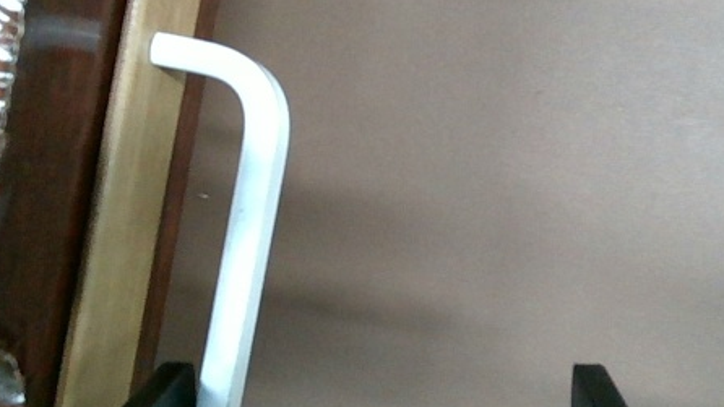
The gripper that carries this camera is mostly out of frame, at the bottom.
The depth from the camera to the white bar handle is 0.137 metres.
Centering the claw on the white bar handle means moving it 0.024 metres to the left and 0.073 metres up.
